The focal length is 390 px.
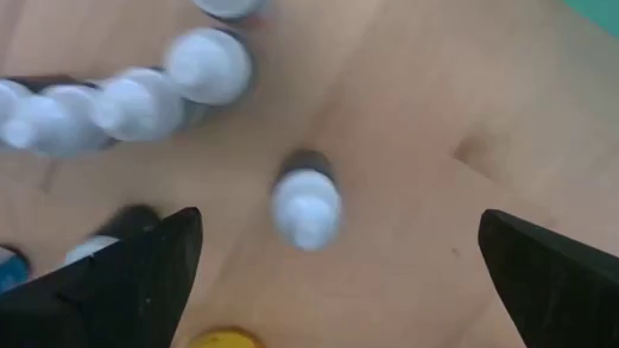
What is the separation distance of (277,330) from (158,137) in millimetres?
93

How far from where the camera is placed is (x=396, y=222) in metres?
0.136

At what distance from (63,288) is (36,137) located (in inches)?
1.46

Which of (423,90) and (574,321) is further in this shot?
(423,90)

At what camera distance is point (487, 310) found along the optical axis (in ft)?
0.483

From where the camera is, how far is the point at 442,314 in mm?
147

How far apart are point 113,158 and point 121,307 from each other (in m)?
0.073

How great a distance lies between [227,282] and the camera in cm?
14.2

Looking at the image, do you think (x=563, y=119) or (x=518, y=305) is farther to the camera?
(x=563, y=119)

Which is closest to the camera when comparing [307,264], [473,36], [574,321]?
[574,321]

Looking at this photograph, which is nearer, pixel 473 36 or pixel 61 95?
pixel 61 95

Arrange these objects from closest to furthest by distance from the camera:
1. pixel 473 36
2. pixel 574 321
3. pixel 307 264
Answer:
pixel 574 321 → pixel 473 36 → pixel 307 264

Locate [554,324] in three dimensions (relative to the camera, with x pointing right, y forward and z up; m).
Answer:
(0.051, 0.080, -0.031)

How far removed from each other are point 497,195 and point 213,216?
0.098 m

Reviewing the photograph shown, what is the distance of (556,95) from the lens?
0.124m

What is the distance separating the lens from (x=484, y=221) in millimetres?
107

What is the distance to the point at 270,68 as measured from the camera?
12.0 cm

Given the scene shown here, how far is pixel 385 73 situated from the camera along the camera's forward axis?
4.77 inches

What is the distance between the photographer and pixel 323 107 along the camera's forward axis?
12.4cm

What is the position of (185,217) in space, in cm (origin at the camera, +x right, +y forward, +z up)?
(-3.2, 9.9, -1.1)

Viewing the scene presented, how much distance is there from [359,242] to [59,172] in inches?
4.17

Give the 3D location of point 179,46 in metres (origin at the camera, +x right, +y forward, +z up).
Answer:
(-0.028, 0.083, 0.028)
